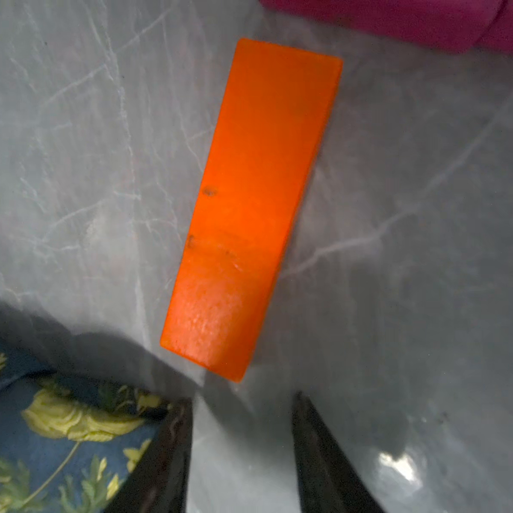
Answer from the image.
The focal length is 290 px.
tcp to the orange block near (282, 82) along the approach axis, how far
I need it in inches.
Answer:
roughly 1 in
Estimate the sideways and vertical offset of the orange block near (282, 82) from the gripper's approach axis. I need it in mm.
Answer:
right 13 mm and up 91 mm
